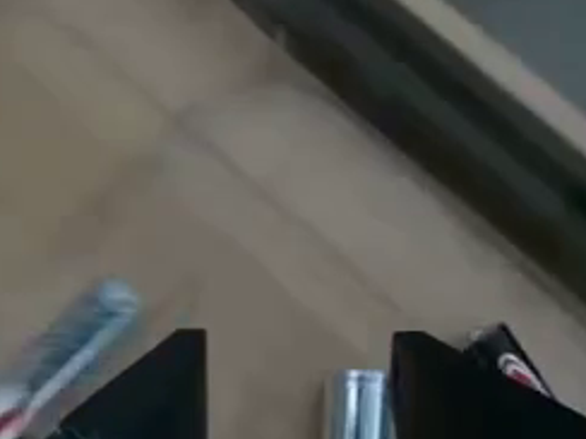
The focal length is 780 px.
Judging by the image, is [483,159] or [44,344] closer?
[44,344]

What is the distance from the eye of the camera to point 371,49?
19.2 cm

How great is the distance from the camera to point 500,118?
0.620ft

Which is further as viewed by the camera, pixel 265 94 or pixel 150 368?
pixel 265 94

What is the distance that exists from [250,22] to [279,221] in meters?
0.054

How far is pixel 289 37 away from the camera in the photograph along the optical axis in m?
0.200

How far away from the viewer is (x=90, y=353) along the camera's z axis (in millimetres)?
173

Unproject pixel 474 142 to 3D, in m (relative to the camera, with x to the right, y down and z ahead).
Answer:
(0.043, -0.018, 0.192)

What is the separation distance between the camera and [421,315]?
190mm

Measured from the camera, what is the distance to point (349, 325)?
0.187 metres

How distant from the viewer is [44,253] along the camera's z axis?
177 mm

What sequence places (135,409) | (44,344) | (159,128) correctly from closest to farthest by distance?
(135,409) < (44,344) < (159,128)

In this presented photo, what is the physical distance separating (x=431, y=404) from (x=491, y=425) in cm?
1.3

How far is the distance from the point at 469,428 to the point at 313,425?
0.104m

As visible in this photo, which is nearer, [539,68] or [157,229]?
[157,229]

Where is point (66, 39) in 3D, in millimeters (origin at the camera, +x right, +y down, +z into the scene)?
(-58, -46, 193)

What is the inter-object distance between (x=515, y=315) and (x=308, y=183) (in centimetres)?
5.9

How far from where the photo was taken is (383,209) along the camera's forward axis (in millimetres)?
196

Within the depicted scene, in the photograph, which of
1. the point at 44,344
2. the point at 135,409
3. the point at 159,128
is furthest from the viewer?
the point at 159,128

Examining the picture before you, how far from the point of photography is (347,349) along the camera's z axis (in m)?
0.185

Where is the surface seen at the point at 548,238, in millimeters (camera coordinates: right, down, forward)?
(61, 5, 195)

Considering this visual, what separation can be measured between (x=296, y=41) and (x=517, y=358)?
9.4 centimetres

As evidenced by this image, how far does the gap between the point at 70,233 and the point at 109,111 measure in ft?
0.107
